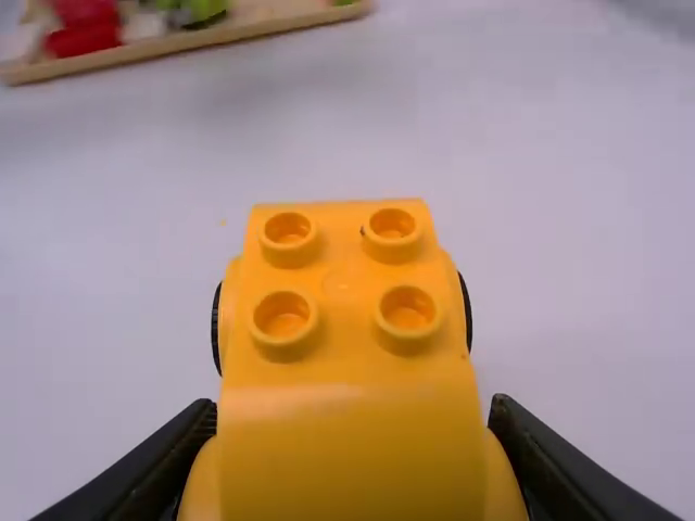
**Question:** If you measured from the camera, would the surface at <620, 202> or the clamped taxi near <342, 327> be closer?
A: the surface at <620, 202>
B: the clamped taxi near <342, 327>
**Answer:** B

**Question:** If you measured from the camera, would the surface at <577, 182> or the surface at <656, 379> be closer?
A: the surface at <656, 379>
B: the surface at <577, 182>
**Answer:** A

**Question:** If you measured from the camera, would the surface at <675, 460> or the surface at <563, 210> be closer?
A: the surface at <675, 460>
B: the surface at <563, 210>
**Answer:** A

**Question:** If you measured from the camera, would the surface at <38, 94> or the surface at <291, 142> be closer?
A: the surface at <291, 142>
B: the surface at <38, 94>
**Answer:** A

**Question:** So how far is the surface at <291, 142> from the clamped taxi near <342, 327>?
A: 25 centimetres
B: 54 centimetres
C: 117 centimetres
**Answer:** A

**Question:** Between the surface at <675, 460> and the surface at <563, 210>, how far is it?
A: 12 centimetres
B: 20 centimetres
C: 32 centimetres
D: 53 centimetres
**Answer:** A

